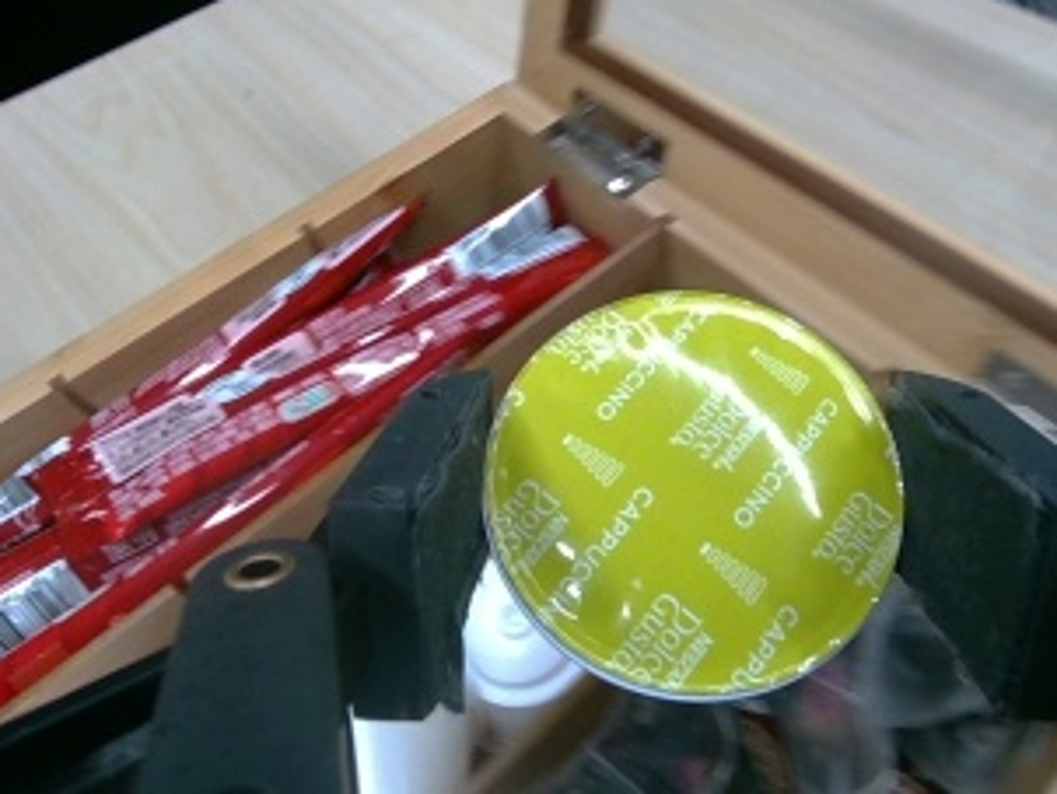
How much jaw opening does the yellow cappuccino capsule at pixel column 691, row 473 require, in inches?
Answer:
Around 1.8 in, I'd say.
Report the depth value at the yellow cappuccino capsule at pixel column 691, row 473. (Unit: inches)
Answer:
Around 3.1 in.
